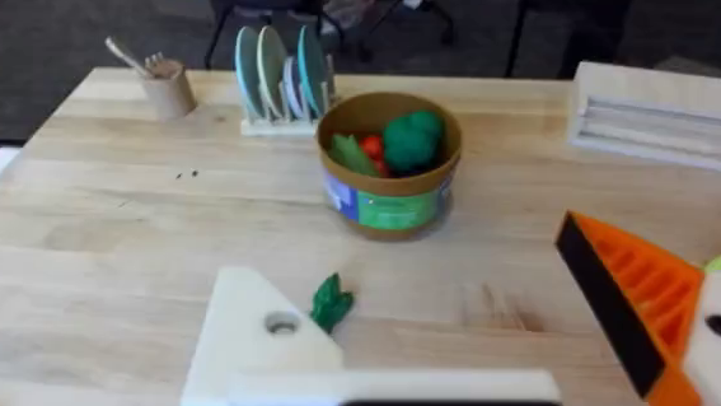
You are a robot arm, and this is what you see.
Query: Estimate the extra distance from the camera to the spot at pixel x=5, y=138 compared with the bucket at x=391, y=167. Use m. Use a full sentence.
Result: In this image, the spot at pixel x=5, y=138 is behind the bucket at x=391, y=167 by roughly 1.63m.
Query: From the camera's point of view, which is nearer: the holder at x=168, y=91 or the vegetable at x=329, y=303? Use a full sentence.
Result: Between the holder at x=168, y=91 and the vegetable at x=329, y=303, the one closer to the camera is the vegetable.
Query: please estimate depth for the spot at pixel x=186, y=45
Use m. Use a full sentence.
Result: The camera depth at the spot at pixel x=186, y=45 is 2.68m.
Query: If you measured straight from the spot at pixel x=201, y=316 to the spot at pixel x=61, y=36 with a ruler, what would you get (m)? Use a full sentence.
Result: Taking depth into account, the spot at pixel x=201, y=316 and the spot at pixel x=61, y=36 are 3.12m apart.
